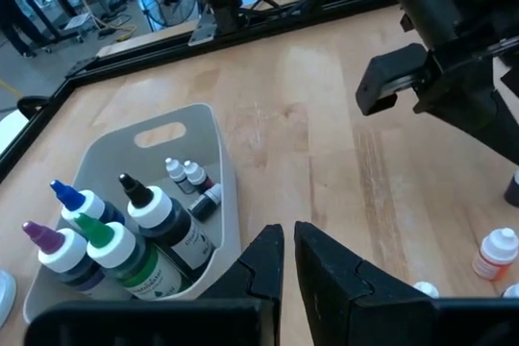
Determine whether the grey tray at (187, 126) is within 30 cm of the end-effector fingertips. Yes.
